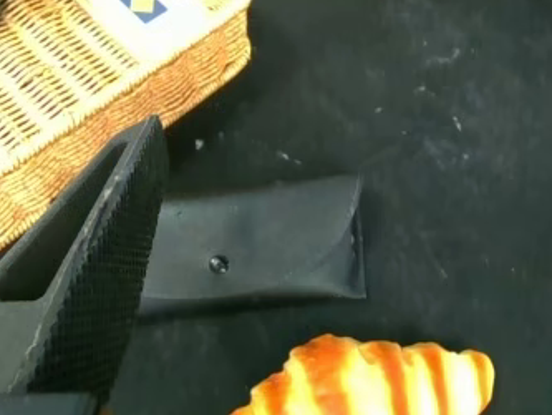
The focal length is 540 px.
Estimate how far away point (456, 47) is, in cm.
41.3
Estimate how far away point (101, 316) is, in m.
0.088
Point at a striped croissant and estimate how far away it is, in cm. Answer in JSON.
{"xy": [352, 387], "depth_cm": 24.8}
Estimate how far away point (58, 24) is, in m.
0.370
